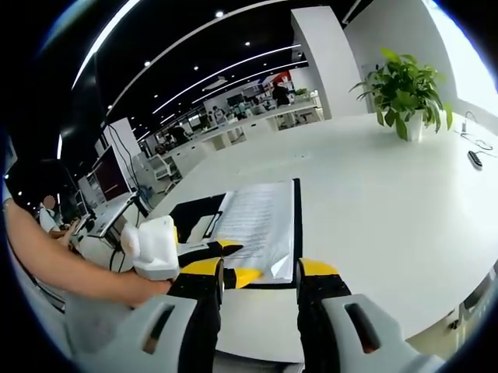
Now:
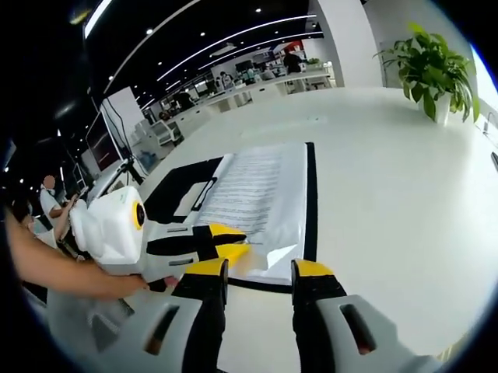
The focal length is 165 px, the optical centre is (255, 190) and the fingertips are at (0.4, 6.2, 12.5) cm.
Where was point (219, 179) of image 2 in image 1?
[224, 212]
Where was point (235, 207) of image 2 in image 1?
[240, 234]
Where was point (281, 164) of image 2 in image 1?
[274, 199]
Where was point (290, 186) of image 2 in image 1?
[282, 215]
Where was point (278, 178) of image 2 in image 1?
[272, 210]
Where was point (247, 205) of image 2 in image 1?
[249, 232]
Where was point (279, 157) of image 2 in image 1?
[272, 193]
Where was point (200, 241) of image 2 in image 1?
[214, 252]
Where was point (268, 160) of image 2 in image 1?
[264, 196]
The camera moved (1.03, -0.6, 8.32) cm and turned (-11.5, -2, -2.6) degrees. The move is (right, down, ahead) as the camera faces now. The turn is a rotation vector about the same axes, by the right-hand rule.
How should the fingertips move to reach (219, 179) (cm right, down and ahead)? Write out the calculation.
Same point in image 1: (224, 212)
Lens distortion: small
Without the rotation = (224, 212) rotated by (11.5, 2, 2.6) degrees = (230, 177)
Parallax in x = 230 - 219 = 11 px
Pixels from centre = 230 - 255 = -25 px
Depth = (focal length * move right - pixels from centre * move ahead) / parallax = (165 * 1.03 - (-25) * 8.32) / 11 = (169.95 - (-208)) / 11 = 377.95 / 11 = 34.4 cm
Right of the camera ~ -7.8 cm
Down from the camera ~ -2.3 cm
Offset = (right, down, depth) - fingertips = (-7.8, -2.3, 34.4) - (0.4, 6.2, 12.5) = (-8.2, -8.5, 21.9) cm
Between the fingers? no
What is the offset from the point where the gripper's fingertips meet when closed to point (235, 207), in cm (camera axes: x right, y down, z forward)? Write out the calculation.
Same point in image 1: (240, 234)
Lens distortion: small
Without the rotation = (240, 234) rotated by (11.5, 2, 2.6) degrees = (245, 199)
Parallax in x = 245 - 235 = 10 px
Pixels from centre = 245 - 255 = -10 px
Depth = (focal length * move right - pixels from centre * move ahead) / parallax = (165 * 1.03 - (-10) * 8.32) / 10 = (169.95 - (-83.2)) / 10 = 253.15 / 10 = 25.3 cm
Right of the camera ~ -3.2 cm
Down from the camera ~ 2.8 cm
Offset = (right, down, depth) - fingertips = (-3.2, 2.8, 25.3) - (0.4, 6.2, 12.5) = (-3.6, -3.4, 12.8) cm
Between the fingers? no
